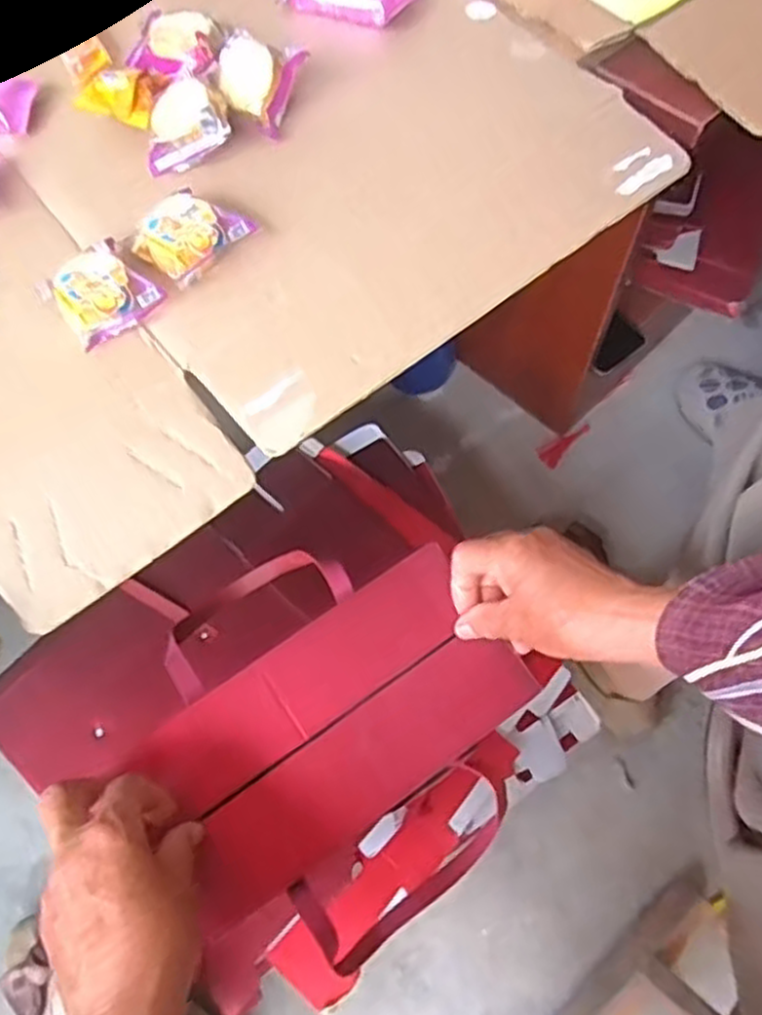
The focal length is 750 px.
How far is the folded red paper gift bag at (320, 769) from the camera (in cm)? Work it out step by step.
Edge pixels: (204, 890), (525, 664)
Actual span ~ 24.7 cm
Span in the image = sqrt((525 - 204)**2 + (890 - 664)**2) = 393 px
Depth = focal length * actual span / span in the image = 750 * 24.7 / 393 = 47.1 cm
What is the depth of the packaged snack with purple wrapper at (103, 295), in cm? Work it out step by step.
Edge pixels: (84, 350), (164, 290)
Actual span ~ 5.5 cm
Span in the image = sqrt((164 - 84)**2 + (350 - 290)**2) = 100 px
Depth = focal length * actual span / span in the image = 750 * 5.5 / 100 = 41.2 cm
